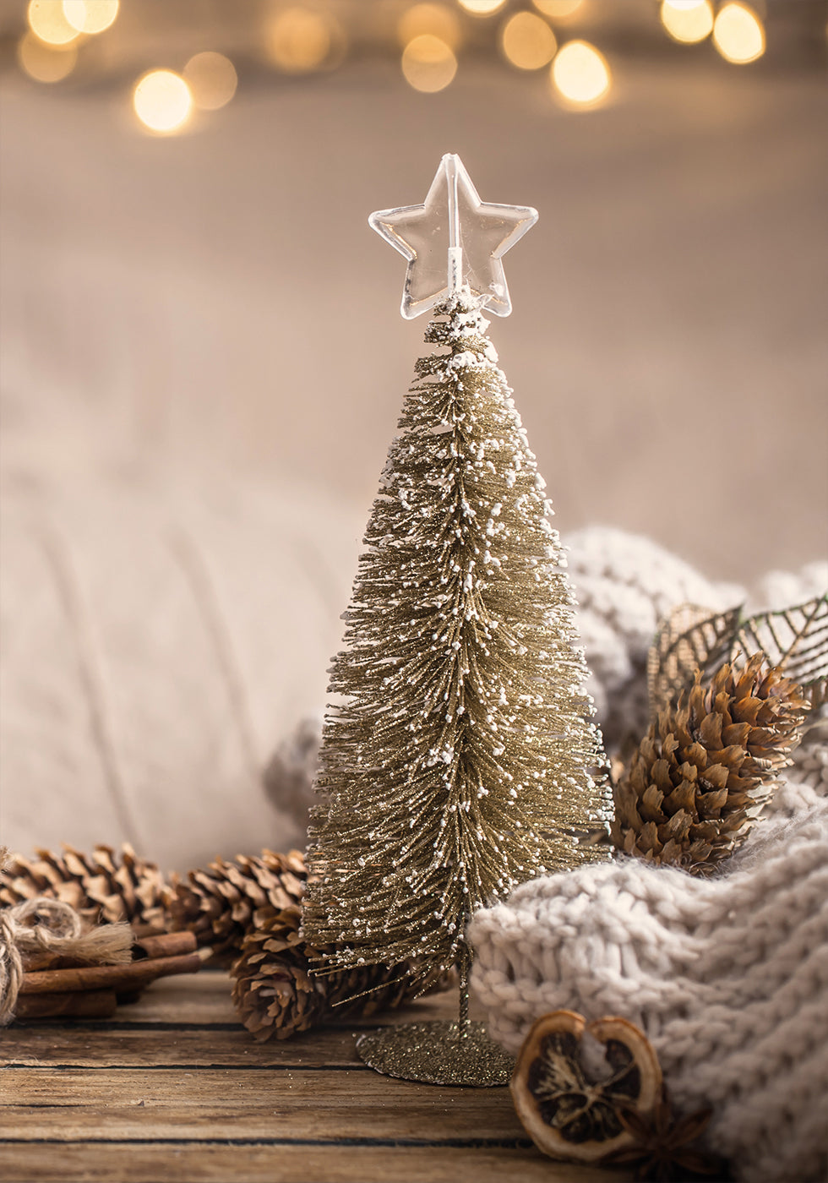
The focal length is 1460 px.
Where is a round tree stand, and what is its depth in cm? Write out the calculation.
Location: (437, 1054)
Edges: (356, 1044), (514, 1062)
Size in pixels = √((514 - 356)² + (1062 - 1044)²) = 159 px
True size ≈ 4.3 cm
Depth = focal length × true size / size in pixels = 1460 × 4.3 / 159 = 39.5 cm
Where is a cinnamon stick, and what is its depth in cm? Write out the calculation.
Location: (110, 973)
Edges: (20, 988), (203, 962)
Size in pixels = √((203 - 20)² + (988 - 962)²) = 185 px
True size ≈ 5.4 cm
Depth = focal length × true size / size in pixels = 1460 × 5.4 / 185 = 42.6 cm
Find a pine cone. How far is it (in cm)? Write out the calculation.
Location: (707, 768)
Edges: (639, 855), (781, 673)
Size in pixels = √((781 - 639)² + (855 - 673)²) = 231 px
True size ≈ 6.4 cm
Depth = focal length × true size / size in pixels = 1460 × 6.4 / 231 = 40.5 cm
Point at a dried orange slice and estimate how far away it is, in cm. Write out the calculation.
Location: (582, 1087)
Edges: (534, 1142), (633, 1023)
Size in pixels = √((633 - 534)² + (1142 - 1023)²) = 155 px
True size ≈ 3.4 cm
Depth = focal length × true size / size in pixels = 1460 × 3.4 / 155 = 32.0 cm
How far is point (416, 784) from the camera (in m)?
0.386
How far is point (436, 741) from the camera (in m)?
0.387
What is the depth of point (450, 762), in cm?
38.4
